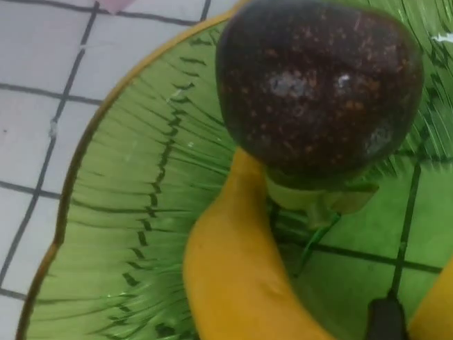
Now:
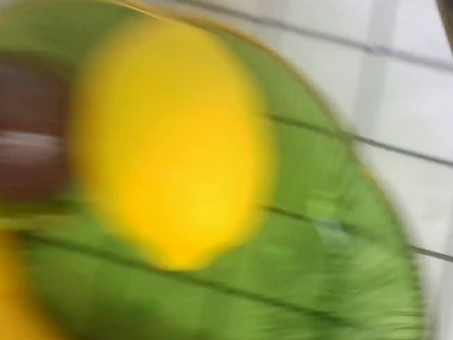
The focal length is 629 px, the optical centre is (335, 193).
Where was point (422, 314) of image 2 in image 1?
out of view
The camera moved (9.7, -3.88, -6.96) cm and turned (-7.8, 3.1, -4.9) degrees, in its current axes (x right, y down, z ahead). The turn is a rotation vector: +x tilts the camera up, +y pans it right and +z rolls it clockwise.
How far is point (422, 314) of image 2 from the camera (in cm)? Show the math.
Same point in image 1: out of view, so can't triangulate
Depth ≈ 27.2 cm
